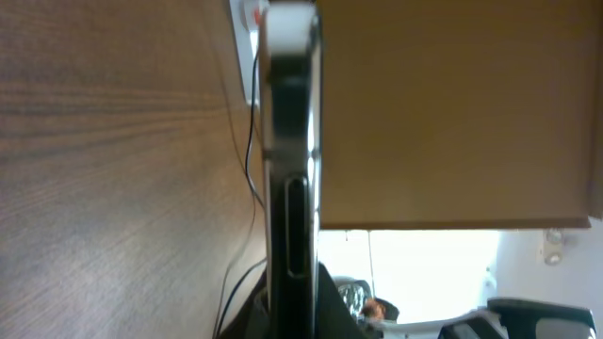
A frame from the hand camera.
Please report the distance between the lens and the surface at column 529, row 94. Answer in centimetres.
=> The camera is 78.4 centimetres from the surface at column 529, row 94.
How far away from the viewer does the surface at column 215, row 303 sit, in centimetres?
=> 33.1 centimetres from the camera.
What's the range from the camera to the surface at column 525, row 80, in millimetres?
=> The surface at column 525, row 80 sits about 775 millimetres away.
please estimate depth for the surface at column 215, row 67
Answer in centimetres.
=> Maybe 38.7 centimetres.
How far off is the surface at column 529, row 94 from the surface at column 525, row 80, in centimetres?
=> 4.0 centimetres or so.
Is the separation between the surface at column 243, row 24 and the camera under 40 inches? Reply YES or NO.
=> YES
